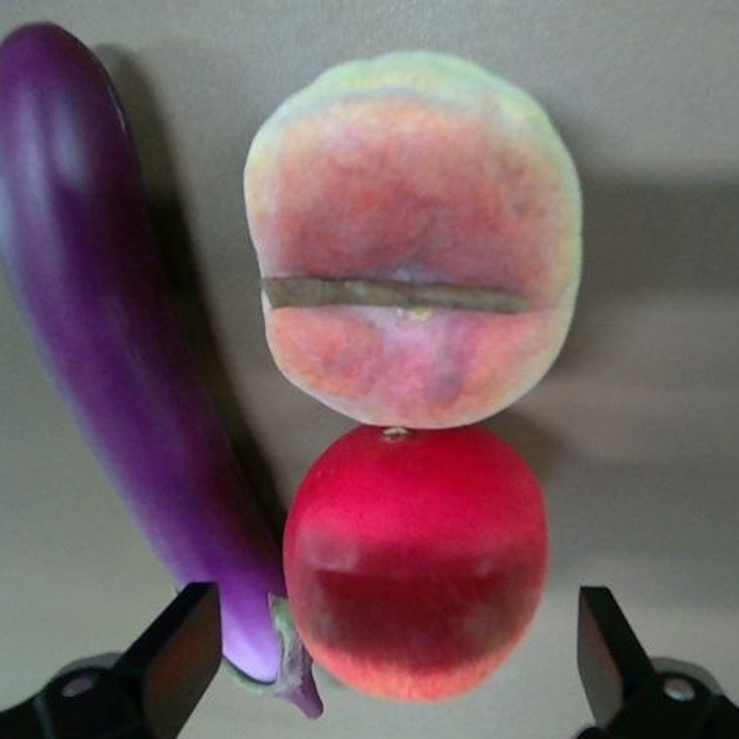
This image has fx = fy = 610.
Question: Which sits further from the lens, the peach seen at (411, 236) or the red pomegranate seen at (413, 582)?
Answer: the red pomegranate

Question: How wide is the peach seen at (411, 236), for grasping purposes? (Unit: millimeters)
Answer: 65 millimeters

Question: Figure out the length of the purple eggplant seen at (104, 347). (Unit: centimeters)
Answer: 20.8 centimeters

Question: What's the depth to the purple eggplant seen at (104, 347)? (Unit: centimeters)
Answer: 17.2 centimeters

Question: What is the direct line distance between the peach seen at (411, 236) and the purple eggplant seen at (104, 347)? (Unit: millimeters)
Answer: 110 millimeters

